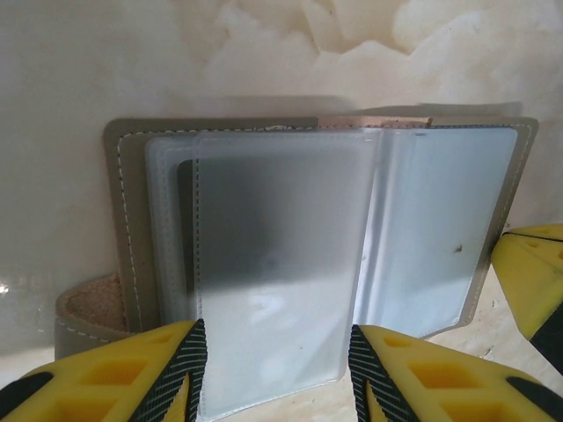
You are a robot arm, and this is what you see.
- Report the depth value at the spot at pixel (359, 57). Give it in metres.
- Looks like 0.104 metres.
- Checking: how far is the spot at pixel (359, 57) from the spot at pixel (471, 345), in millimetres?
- Estimated: 178 millimetres.
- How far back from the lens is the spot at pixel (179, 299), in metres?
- The camera is 0.096 metres from the spot at pixel (179, 299).
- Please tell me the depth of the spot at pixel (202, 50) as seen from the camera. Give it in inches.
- It's about 3.4 inches away.
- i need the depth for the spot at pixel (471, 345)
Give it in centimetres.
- Estimated at 19.8 centimetres.
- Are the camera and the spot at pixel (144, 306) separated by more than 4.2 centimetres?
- Yes
